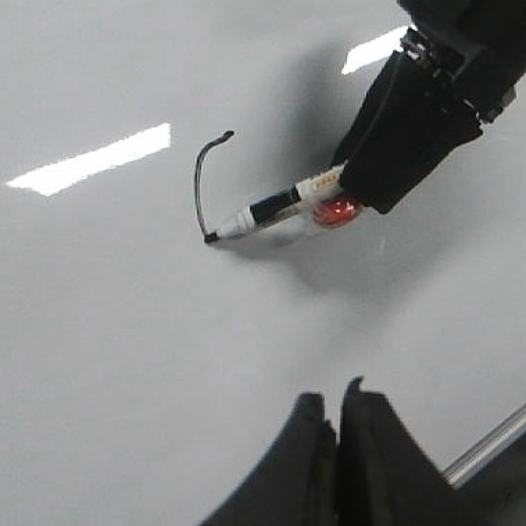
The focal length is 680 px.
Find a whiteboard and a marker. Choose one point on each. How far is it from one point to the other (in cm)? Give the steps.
Whiteboard: at (102, 367), depth ≈ 34.7 cm
Marker: at (318, 189), depth ≈ 36.0 cm
Gap across the image ≈ 14.3 cm
Depth gap = 36.0 − 34.7 = 1.3 cm
Straight-line distance = √(gap across the image² + depth gap²) = √(14.3² + 1.3²) = 14.4 cm
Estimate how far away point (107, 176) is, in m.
0.347
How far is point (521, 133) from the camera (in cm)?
49.6
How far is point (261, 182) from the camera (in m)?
0.393
